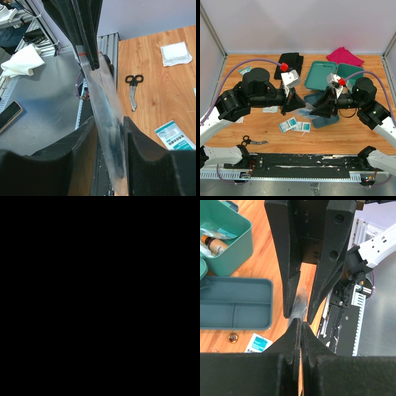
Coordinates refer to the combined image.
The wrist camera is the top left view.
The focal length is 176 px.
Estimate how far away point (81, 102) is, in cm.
60.2
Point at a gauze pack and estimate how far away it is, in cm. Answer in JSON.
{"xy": [176, 53], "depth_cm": 60.8}
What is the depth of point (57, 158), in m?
0.057
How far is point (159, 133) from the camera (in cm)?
46.4
